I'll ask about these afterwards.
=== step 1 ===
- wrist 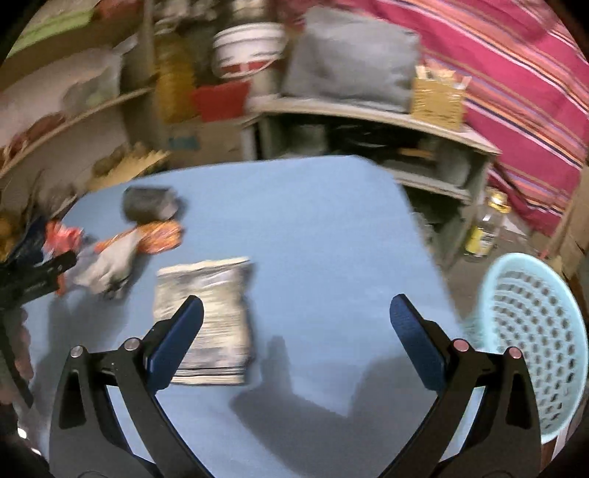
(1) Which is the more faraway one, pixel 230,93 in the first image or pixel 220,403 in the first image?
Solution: pixel 230,93 in the first image
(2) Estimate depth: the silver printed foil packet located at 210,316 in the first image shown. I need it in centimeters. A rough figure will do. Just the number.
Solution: 16
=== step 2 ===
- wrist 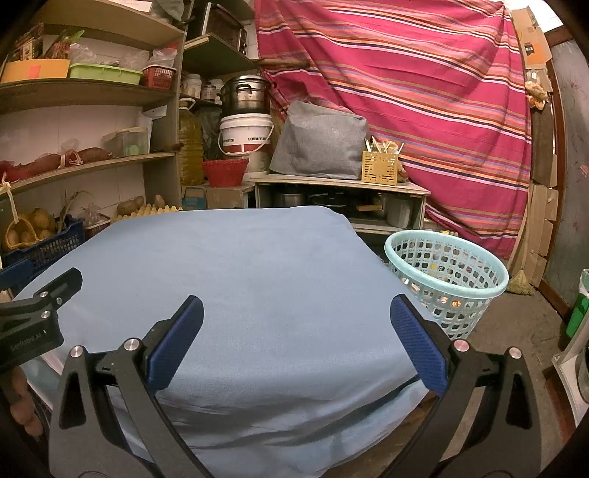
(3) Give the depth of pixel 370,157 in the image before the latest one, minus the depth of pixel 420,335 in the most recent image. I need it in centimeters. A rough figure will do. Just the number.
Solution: 63
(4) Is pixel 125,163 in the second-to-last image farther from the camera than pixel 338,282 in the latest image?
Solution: Yes
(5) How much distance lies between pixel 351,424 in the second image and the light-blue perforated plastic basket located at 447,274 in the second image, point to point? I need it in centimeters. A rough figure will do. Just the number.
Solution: 40
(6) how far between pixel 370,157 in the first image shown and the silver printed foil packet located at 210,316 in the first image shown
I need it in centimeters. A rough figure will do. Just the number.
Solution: 70
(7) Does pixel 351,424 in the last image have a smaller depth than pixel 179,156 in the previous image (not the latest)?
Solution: Yes
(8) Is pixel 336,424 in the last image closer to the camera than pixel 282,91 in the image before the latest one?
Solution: Yes
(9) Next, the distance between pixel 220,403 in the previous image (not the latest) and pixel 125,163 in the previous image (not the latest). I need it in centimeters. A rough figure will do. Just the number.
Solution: 91
